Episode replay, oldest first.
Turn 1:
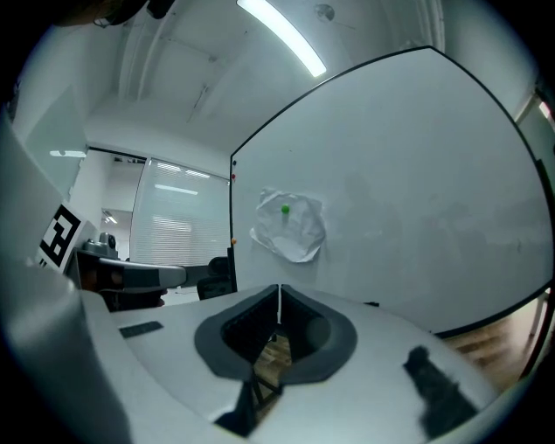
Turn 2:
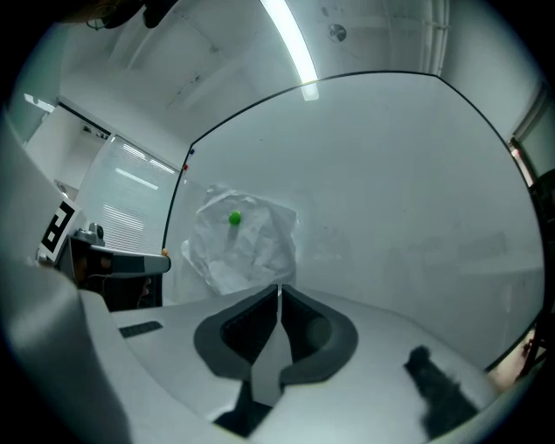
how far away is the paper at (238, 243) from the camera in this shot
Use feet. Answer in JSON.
{"result_ft": 0.8}
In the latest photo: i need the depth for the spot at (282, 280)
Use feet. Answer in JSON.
{"result_ft": 0.6}
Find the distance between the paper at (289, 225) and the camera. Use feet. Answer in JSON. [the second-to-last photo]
{"result_ft": 1.4}
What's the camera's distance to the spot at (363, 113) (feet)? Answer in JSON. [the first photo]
{"result_ft": 0.9}
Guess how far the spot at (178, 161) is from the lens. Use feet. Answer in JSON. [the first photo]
{"result_ft": 5.4}
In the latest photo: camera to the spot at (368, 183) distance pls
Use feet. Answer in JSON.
{"result_ft": 0.6}
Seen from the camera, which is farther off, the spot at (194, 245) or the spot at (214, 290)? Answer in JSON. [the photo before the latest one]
{"result": "spot at (194, 245)"}
